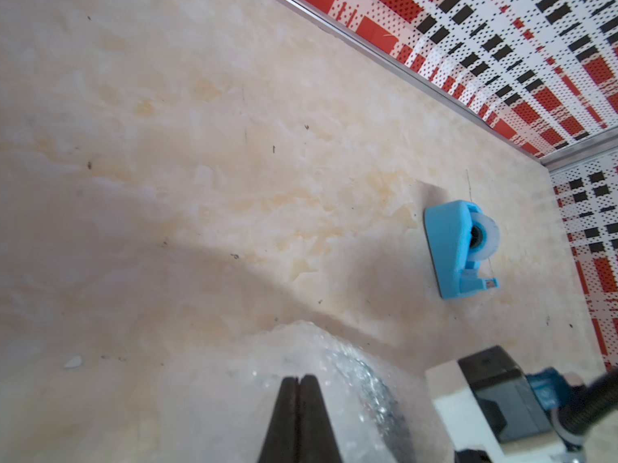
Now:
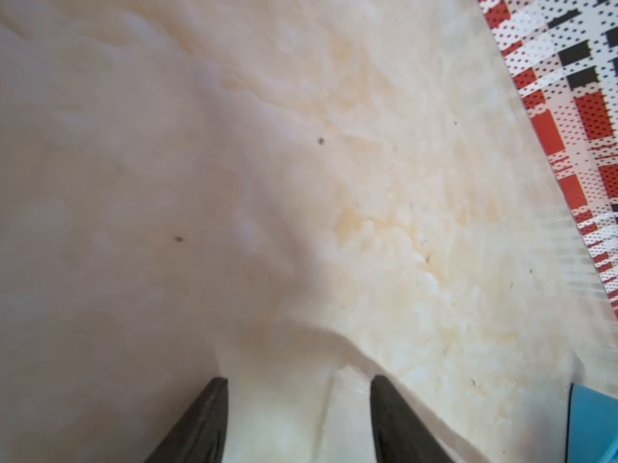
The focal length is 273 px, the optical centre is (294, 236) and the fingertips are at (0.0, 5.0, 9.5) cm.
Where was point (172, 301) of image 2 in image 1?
out of view
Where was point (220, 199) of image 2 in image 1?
out of view
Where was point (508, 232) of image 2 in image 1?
[246, 101]
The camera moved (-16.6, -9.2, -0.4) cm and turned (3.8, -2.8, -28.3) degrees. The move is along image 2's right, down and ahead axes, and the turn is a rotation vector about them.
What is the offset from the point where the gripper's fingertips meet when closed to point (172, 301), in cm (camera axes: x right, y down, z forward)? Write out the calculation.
Match in image 1: out of view, so can't triangulate
Depth: about 9.0 cm
Right of the camera: about -4.0 cm
Down from the camera: about 2.0 cm
From the fingertips = (right, down, depth) - fingertips = (-4.0, 2.0, 9.0) - (0.0, 5.0, 9.5) = (-4.0, -3.0, -0.5) cm
Is that point where the fingertips would close? no
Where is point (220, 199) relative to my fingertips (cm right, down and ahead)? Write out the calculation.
Match in image 1: out of view, so can't triangulate
Depth: about 10.1 cm
Right of the camera = (x - centre x) * depth / focal length = (220 - 294) * 10.1 / 273 = -2.7 cm
Down from the camera = (y - centre y) * depth / focal length = (199 - 236) * 10.1 / 273 = -1.4 cm
From the fingertips = (right, down, depth) - fingertips = (-2.7, -1.4, 10.1) - (0.0, 5.0, 9.5) = (-2.7, -6.4, 0.6) cm
Is that point where the fingertips would close? no
